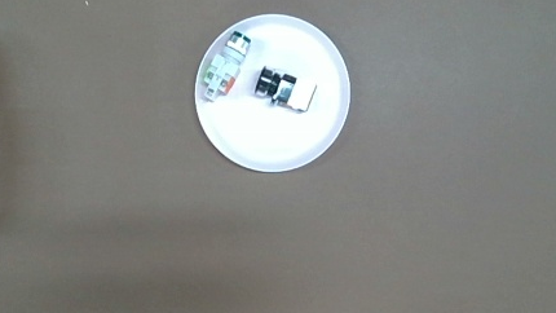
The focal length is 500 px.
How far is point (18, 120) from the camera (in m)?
0.626
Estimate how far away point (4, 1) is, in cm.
60.7
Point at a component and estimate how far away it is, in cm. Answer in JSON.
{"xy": [223, 70], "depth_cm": 57.7}
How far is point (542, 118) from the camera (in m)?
0.606
